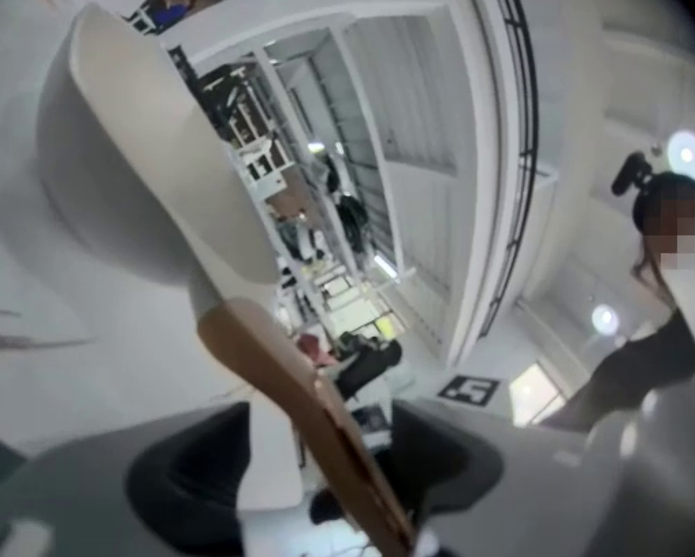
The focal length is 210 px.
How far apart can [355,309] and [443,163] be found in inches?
178.16

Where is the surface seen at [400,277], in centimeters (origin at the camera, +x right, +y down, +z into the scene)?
(48.4, -1.6, 189.1)

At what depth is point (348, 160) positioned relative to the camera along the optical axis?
1.71 m

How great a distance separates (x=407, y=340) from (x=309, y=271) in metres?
3.66

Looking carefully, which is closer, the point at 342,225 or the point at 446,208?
the point at 342,225

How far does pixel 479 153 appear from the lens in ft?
4.47

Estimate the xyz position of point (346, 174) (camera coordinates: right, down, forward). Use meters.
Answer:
(0.006, -0.678, 1.290)

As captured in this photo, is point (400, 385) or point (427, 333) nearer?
point (400, 385)

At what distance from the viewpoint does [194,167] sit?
0.23 metres

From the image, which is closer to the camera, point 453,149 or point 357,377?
point 357,377

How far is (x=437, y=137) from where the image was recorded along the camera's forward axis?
1.90m

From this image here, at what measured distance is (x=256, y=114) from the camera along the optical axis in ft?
13.78

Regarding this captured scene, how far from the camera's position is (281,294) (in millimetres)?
2015

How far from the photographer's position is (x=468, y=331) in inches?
121.54

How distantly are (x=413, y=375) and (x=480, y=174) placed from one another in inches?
148.42

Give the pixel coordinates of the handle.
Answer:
(307,416)

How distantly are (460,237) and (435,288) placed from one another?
1.41 m

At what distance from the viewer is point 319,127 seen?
4315mm
